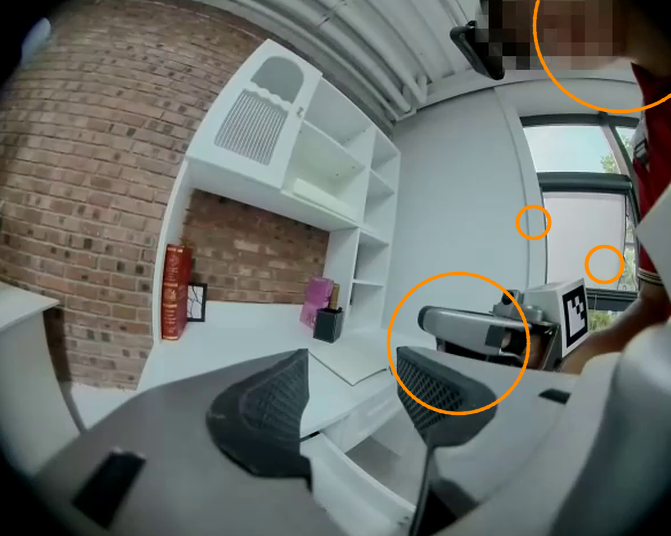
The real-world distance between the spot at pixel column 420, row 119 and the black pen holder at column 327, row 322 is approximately 1973 millimetres.
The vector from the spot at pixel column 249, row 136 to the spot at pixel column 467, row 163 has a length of 1368 millimetres.
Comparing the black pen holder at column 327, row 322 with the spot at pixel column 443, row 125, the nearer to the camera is the black pen holder at column 327, row 322.
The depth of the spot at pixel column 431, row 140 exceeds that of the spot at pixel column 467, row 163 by 226 millimetres.
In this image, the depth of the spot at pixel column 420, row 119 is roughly 1265 millimetres.
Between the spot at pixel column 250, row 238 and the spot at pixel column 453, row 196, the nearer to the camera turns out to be the spot at pixel column 250, row 238.
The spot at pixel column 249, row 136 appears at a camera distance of 445 millimetres.
